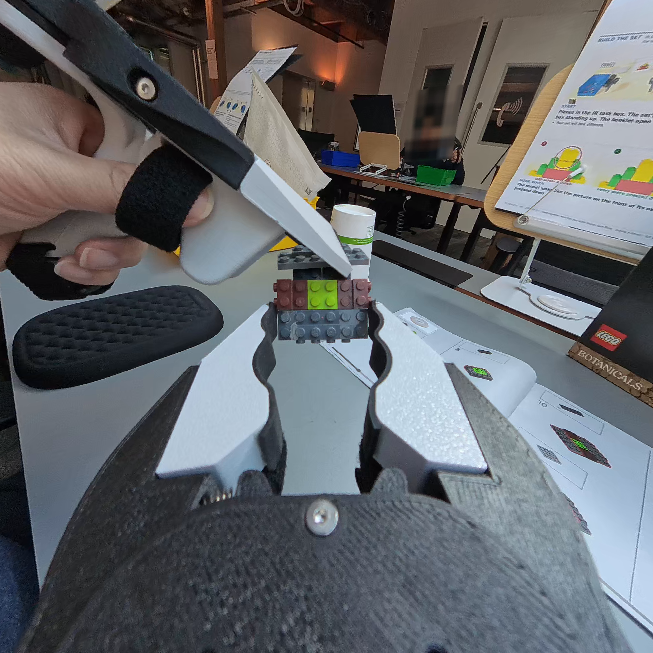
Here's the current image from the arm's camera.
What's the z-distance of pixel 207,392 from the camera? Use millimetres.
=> Estimated at 81 millimetres.
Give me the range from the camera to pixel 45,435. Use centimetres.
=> 20.6 centimetres, roughly.
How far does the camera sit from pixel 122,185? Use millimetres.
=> Around 102 millimetres.
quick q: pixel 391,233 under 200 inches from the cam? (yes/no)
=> yes
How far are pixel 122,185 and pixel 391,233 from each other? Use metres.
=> My estimate is 2.201 metres.
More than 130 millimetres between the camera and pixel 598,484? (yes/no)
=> yes
